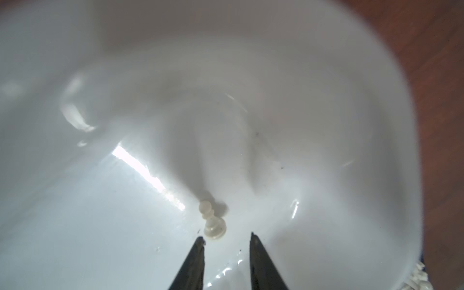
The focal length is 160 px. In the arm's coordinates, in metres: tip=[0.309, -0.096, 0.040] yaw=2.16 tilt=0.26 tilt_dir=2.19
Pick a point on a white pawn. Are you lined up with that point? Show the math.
White pawn: at (213, 222)
Spot straight below the gripper: (218, 214)
Error right in the image: about -0.003 m
Error up in the image: about -0.006 m
Image right, in the arm's axes = (cos(yaw), sin(yaw)) = (cos(2.16), sin(2.16)) = (-0.556, 0.831)
Image up, in the arm's axes = (-sin(yaw), cos(yaw)) = (-0.831, -0.556)
Move = error right * image right + error up * image up = -0.003 * (-0.556, 0.831) + (-0.006) * (-0.831, -0.556) = (0.007, 0.001) m
New position = tip + move = (0.309, -0.096) + (0.007, 0.001) = (0.316, -0.095) m
Length of the move = sqrt(0.007^2 + 0.001^2) = 0.007 m
Lined up (within 0.02 m)? 0.007 < 0.02, so yes
